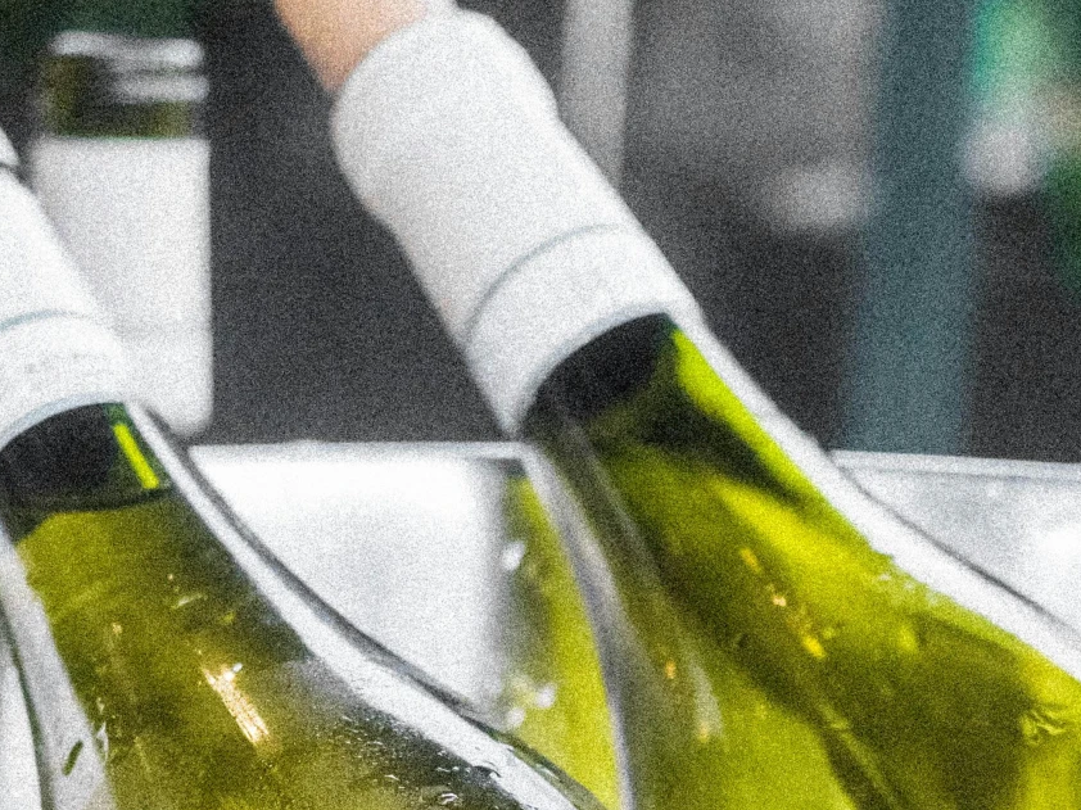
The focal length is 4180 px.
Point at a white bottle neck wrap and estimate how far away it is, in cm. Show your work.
Location: (493, 206)
Edge pixels: (383, 40), (582, 343)
Size in the image = sqrt((582 - 383)^2 + (343 - 40)^2) = 363 px
Actual size: about 5.4 cm
Depth = focal length * actual size / size in the image = 4180 * 5.4 / 363 = 62.2 cm
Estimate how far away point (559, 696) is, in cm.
69.2
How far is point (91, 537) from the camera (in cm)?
62.9
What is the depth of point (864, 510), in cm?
70.0
